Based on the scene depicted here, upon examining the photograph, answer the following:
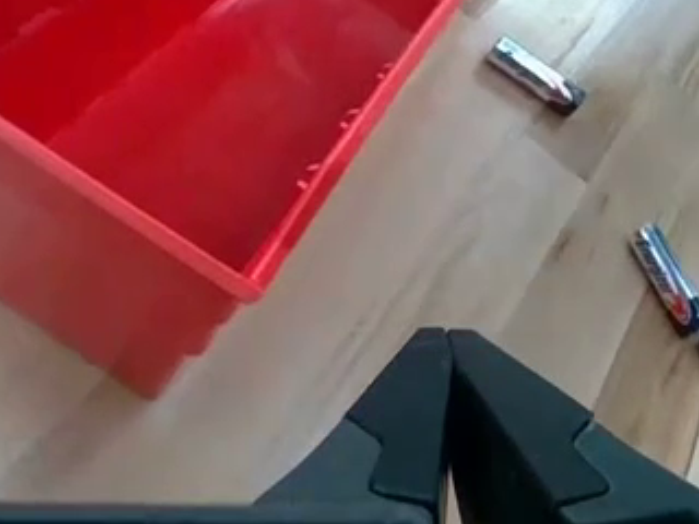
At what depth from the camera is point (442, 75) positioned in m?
0.321

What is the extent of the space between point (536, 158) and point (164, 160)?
0.164m

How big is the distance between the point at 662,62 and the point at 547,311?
0.206 meters

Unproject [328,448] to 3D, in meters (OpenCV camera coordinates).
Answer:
(-0.002, 0.018, 0.068)

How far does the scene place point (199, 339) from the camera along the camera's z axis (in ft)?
0.496

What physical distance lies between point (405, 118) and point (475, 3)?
0.331ft

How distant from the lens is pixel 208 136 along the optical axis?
0.258 meters

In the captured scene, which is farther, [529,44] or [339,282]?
[529,44]

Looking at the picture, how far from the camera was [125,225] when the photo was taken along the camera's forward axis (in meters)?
0.121

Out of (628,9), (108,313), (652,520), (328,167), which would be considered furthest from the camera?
(628,9)

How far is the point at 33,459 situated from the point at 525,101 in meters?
0.253

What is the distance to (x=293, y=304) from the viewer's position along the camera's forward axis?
0.240m

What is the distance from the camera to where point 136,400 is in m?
0.209

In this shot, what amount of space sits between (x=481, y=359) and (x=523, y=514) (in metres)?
0.029

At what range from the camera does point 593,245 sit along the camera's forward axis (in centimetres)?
30.1

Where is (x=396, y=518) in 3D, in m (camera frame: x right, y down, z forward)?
(0.002, 0.013, 0.035)

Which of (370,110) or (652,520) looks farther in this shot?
(370,110)

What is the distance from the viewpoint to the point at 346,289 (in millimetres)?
250

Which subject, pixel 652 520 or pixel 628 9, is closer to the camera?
pixel 652 520

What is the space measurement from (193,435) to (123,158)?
97mm

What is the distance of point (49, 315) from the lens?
0.192m

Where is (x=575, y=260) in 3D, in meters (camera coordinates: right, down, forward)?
(0.095, -0.001, 0.293)

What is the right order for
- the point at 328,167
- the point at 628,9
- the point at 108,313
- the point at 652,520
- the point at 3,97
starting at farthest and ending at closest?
the point at 628,9
the point at 3,97
the point at 108,313
the point at 328,167
the point at 652,520
